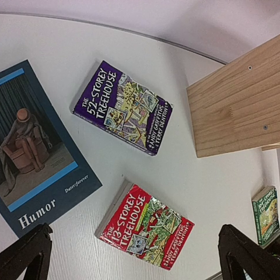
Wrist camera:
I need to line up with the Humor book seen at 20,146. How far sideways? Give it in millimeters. 192 mm left
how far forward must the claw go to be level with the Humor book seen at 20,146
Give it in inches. 7.5 in
